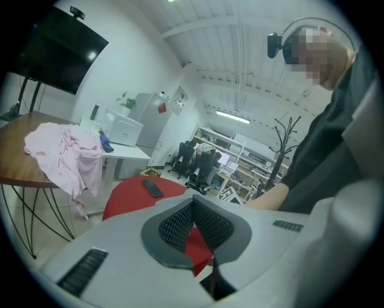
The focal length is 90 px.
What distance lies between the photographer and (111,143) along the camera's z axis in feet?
2.021

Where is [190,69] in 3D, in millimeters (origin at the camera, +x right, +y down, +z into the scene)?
(-64, -2028, 1753)

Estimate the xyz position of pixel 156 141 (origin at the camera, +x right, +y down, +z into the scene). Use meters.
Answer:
(-0.667, -0.192, 1.562)

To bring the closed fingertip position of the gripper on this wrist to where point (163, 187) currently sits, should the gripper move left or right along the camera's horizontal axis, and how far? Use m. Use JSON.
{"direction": "left", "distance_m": 0.201}

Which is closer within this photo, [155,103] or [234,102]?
[155,103]

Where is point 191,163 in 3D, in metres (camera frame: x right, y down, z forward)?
(-0.057, 0.314, 2.546)

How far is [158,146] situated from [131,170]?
0.890 metres

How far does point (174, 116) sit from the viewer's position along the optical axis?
2136 mm

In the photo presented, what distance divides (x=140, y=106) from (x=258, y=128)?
12.096 feet

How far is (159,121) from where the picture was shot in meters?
1.414

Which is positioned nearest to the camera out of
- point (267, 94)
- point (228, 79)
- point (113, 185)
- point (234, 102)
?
point (113, 185)

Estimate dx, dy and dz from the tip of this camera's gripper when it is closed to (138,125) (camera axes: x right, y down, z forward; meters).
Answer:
(-0.538, -0.316, 0.678)

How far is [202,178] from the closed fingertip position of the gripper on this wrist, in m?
1.817

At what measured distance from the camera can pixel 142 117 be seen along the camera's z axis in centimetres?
112.6

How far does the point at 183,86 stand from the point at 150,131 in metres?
1.409

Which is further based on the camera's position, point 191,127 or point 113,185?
point 191,127

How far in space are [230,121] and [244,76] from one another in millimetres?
2235

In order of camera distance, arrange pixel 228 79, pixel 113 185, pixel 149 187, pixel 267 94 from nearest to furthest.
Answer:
pixel 149 187 < pixel 113 185 < pixel 267 94 < pixel 228 79

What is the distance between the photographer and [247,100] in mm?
2138

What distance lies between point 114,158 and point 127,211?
21.42 inches

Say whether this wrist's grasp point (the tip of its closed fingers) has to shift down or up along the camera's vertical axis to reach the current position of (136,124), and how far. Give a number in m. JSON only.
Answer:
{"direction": "up", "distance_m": 0.316}

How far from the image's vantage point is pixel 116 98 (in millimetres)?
1053

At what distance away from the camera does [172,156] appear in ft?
9.729

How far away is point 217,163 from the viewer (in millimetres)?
1940

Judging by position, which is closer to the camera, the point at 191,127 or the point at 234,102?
the point at 234,102

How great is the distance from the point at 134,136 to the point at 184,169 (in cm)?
181.7

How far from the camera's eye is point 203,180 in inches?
72.17
